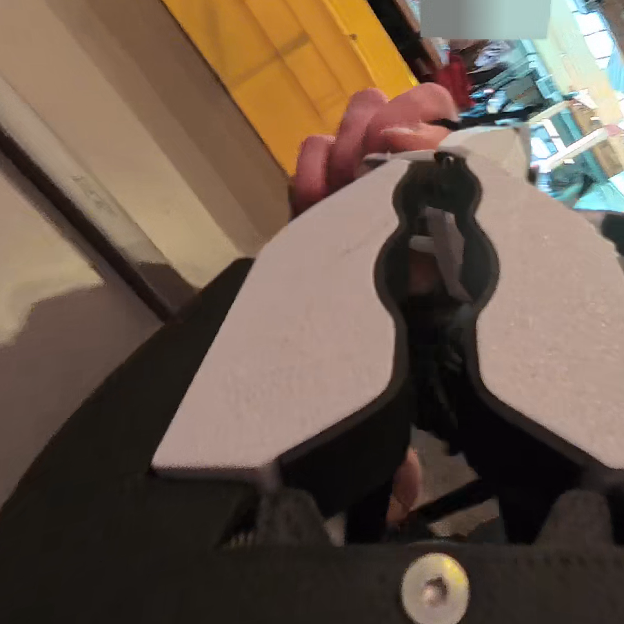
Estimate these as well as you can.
> Can you tell if the flat grey slab seen at (20, 139) is closer to the camera than the yellow bin seen at (242, 3)? (Y/N)
Y
> Which is nearer to us in this shot, point (556, 347) or point (142, 333)?
point (556, 347)
> Estimate depth: point (203, 159). (Unit: mm)
349
> I need to know which is nearer the camera, point (228, 96) or point (154, 149).
point (154, 149)
> I'd like the distance from the camera to point (448, 101). (Unit: mm)
230
> Where along the depth axis is point (186, 483), counting from the camera? (Unit: mm)
71
